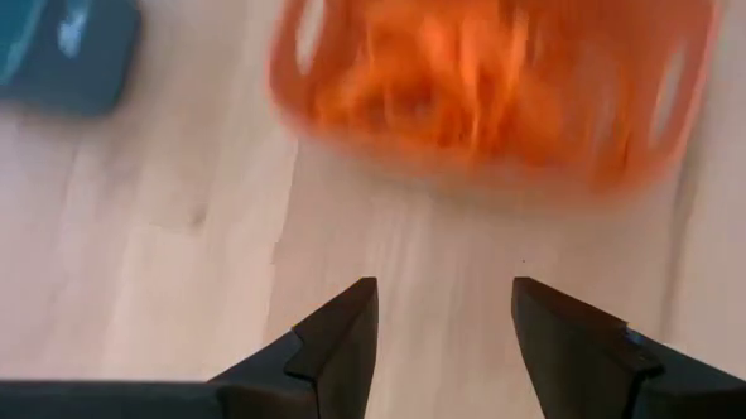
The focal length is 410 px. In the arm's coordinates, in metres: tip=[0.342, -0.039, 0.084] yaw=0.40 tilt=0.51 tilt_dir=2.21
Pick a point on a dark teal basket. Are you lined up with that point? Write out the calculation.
Dark teal basket: at (68, 38)
Going straight down, the gripper lands at: (453, 296)
Error right in the picture ≈ -0.181 m
Error up in the picture ≈ 0.123 m
Picture right, in the arm's axes = (cos(yaw), sin(yaw)) = (cos(0.40), sin(0.40)) = (0.921, 0.389)
Picture up, in the arm's axes = (-sin(yaw), cos(yaw)) = (-0.389, 0.921)
Move = error right × picture right + error up × picture up = -0.181 × (0.921, 0.389) + 0.123 × (-0.389, 0.921) = (-0.215, 0.043) m
New position = tip + move = (0.342, -0.039) + (-0.215, 0.043) = (0.127, 0.004) m
Length of the move = √((-0.215)² + 0.043²) = 0.219 m
Lined up (within 0.02 m)? 0.219 ≥ 0.02, so no
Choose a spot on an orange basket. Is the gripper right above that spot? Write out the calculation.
Orange basket: at (644, 38)
Going straight down, the gripper lands at: (453, 296)
Error right in the picture ≈ 0.084 m
Error up in the picture ≈ 0.109 m
Picture right, in the arm's axes = (cos(yaw), sin(yaw)) = (cos(0.40), sin(0.40)) = (0.921, 0.389)
Picture up, in the arm's axes = (-sin(yaw), cos(yaw)) = (-0.389, 0.921)
Move = error right × picture right + error up × picture up = 0.084 × (0.921, 0.389) + 0.109 × (-0.389, 0.921) = (0.035, 0.133) m
New position = tip + move = (0.342, -0.039) + (0.035, 0.133) = (0.377, 0.094) m
Length of the move = √(0.035² + 0.133²) = 0.138 m
Lined up (within 0.02 m)? 0.138 ≥ 0.02, so no
